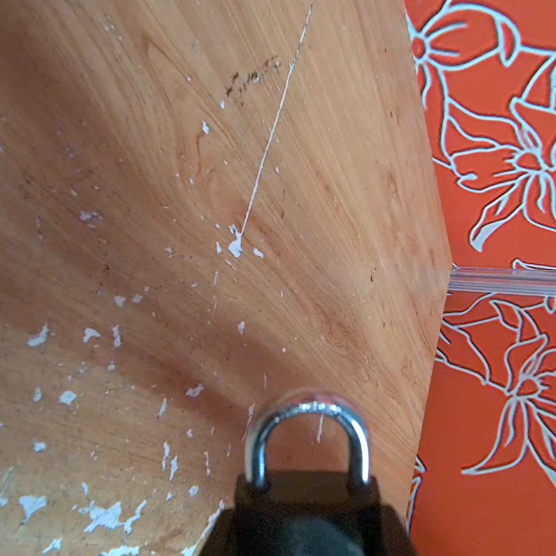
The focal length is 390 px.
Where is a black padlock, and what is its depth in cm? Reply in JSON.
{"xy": [306, 515], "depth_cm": 8.0}
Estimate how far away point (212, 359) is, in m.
0.210
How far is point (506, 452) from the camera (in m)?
0.661
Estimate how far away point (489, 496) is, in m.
0.641
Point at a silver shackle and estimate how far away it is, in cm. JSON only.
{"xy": [337, 407], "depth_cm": 8.0}
